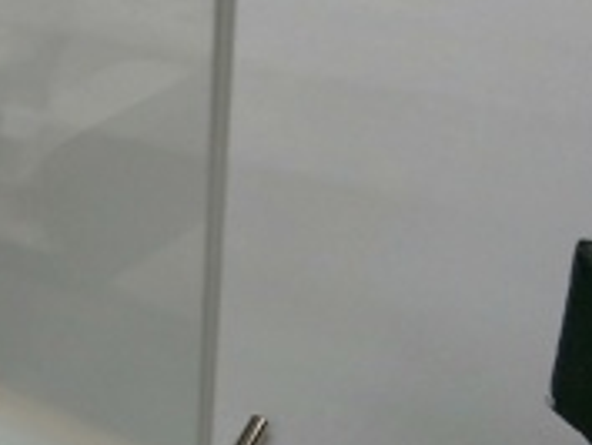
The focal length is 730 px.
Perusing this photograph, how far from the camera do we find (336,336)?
0.708ft

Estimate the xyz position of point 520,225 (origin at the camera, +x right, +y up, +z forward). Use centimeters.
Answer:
(7.3, -0.1, 25.1)

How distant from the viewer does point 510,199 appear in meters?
0.260

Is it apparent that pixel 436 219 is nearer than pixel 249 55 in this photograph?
Yes

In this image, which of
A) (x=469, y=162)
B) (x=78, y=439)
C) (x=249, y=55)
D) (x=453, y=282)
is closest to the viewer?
(x=78, y=439)

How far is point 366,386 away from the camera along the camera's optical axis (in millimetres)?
203

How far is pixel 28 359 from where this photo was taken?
20.5 centimetres

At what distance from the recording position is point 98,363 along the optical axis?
205 mm

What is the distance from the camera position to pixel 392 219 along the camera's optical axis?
252 millimetres

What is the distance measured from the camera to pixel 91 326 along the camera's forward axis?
0.215 m

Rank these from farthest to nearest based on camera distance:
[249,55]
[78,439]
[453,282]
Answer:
[249,55]
[453,282]
[78,439]

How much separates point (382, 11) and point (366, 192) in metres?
0.133

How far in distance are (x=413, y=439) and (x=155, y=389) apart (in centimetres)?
7.0

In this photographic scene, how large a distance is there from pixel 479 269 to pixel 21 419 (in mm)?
145

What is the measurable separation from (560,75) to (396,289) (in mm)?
142

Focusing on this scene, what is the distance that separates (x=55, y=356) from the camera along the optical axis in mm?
206

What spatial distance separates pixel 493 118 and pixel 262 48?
10.8 centimetres

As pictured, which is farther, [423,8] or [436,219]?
[423,8]

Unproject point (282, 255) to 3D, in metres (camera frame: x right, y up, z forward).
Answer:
(-0.005, -0.011, 0.239)

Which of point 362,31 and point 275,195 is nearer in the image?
point 275,195

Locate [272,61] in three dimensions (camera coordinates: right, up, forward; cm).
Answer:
(-1.1, 7.1, 32.5)

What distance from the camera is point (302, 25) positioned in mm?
350

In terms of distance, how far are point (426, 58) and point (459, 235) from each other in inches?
4.35
